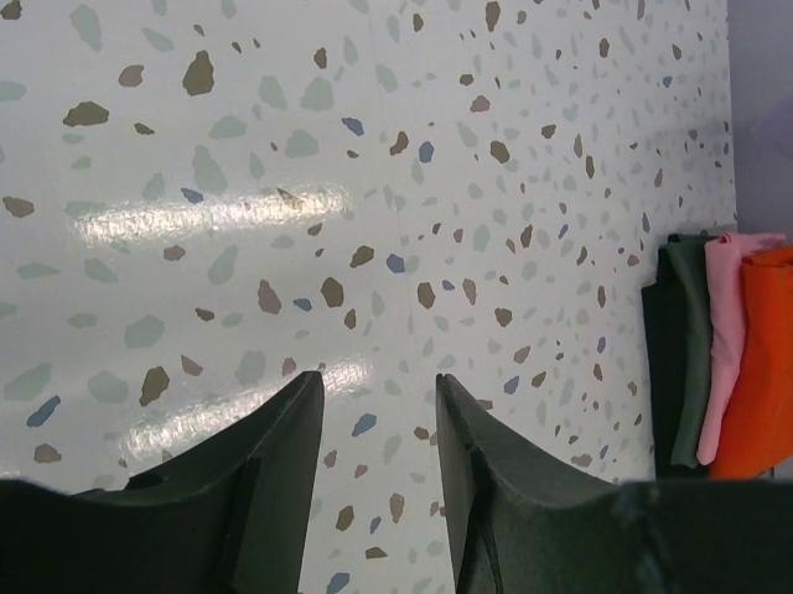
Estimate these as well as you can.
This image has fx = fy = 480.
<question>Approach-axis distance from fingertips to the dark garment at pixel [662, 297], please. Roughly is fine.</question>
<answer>Close to 23 cm.</answer>
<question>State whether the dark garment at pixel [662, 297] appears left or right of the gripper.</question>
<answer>Right!</answer>
